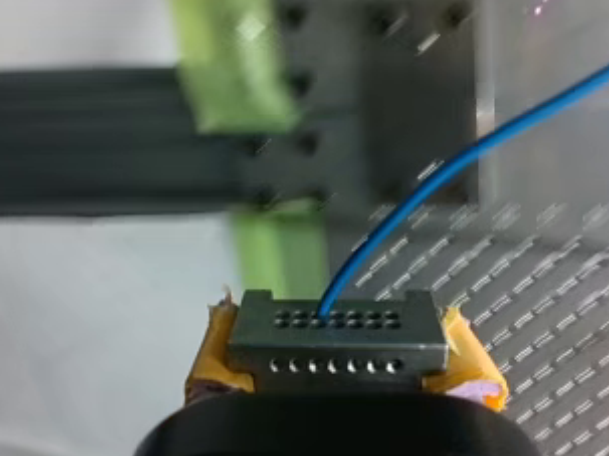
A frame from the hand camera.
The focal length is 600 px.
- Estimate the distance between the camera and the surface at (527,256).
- ~28.9 cm.
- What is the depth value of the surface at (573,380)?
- ~30.5 cm.
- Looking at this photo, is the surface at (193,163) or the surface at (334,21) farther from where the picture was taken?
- The surface at (193,163).
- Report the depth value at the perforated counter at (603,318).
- ~29.0 cm.
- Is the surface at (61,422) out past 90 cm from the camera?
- No.
